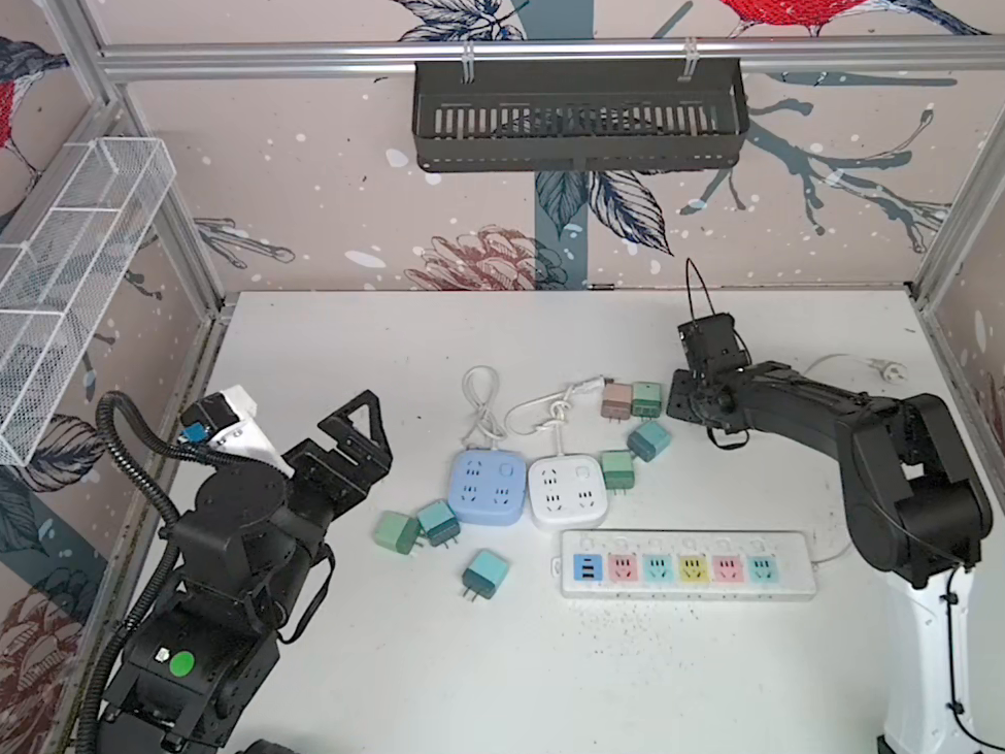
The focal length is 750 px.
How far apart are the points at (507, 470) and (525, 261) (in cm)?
40.2
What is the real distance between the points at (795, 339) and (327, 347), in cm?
74.2
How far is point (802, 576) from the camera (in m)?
0.898
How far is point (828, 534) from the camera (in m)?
0.957
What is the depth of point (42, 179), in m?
0.863
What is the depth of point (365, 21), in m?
0.939
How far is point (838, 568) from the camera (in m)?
0.923
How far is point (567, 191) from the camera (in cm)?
114.6
